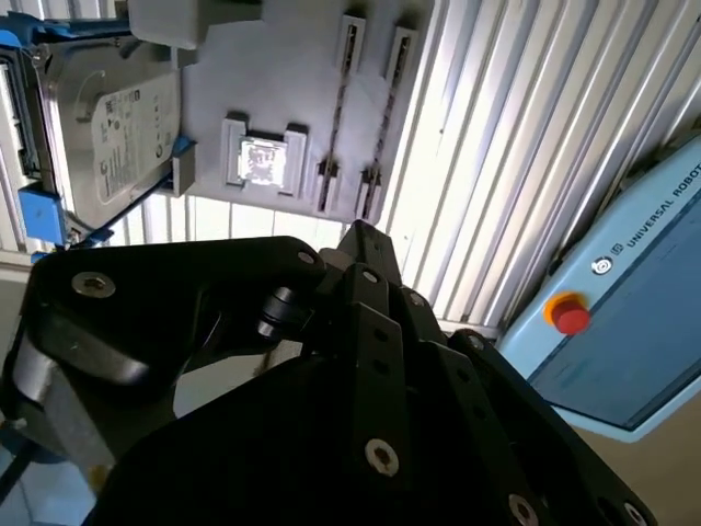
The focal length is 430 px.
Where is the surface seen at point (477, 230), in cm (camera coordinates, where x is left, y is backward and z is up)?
(-11.5, -39.0, 2.8)

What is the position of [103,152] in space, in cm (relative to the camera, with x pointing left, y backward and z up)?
(13.6, -23.7, 6.0)

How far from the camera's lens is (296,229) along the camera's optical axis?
39.1cm

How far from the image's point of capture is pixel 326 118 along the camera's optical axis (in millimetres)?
334

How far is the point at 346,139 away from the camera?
0.341m

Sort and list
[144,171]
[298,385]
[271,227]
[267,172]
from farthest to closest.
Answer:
[271,227] → [267,172] → [144,171] → [298,385]

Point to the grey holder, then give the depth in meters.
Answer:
(274,88), 0.323 meters

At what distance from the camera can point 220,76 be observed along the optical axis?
31.9 cm

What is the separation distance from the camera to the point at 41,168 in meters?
0.206

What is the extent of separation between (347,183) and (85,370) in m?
0.305

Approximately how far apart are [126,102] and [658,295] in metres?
0.444

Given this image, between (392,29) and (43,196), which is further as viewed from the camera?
(392,29)

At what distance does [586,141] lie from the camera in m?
0.345

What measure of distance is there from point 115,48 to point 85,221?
94 millimetres

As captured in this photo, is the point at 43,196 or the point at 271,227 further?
the point at 271,227

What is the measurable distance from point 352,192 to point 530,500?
1.029 ft

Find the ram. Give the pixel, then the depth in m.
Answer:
(335, 110), 0.330 m

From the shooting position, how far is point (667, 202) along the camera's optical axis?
0.331 metres

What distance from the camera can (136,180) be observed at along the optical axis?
0.282 metres
